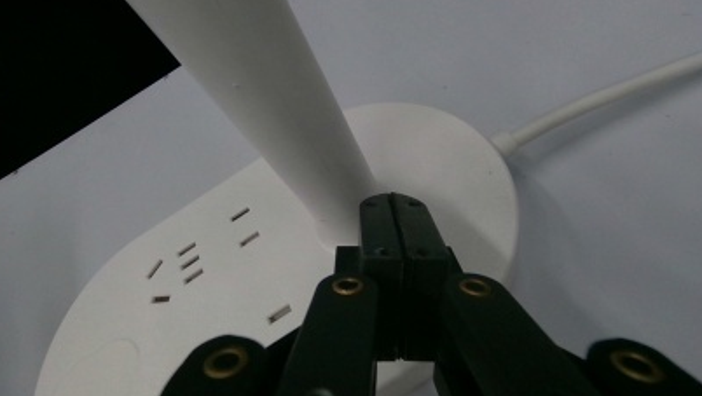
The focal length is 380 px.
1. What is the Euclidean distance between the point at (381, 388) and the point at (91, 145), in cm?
27.4cm
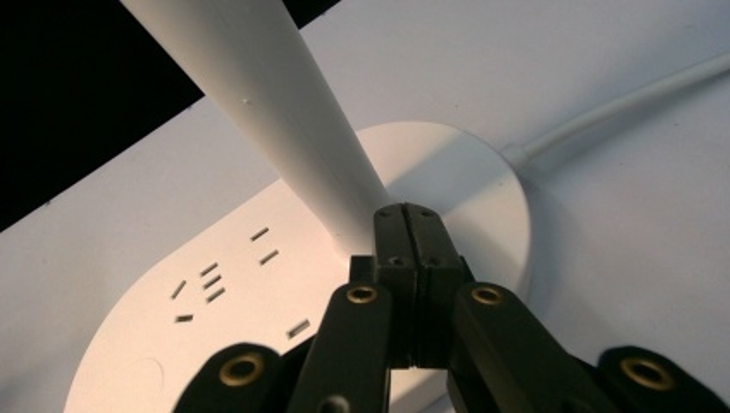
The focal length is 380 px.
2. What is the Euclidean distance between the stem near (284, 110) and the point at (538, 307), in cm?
10.6cm
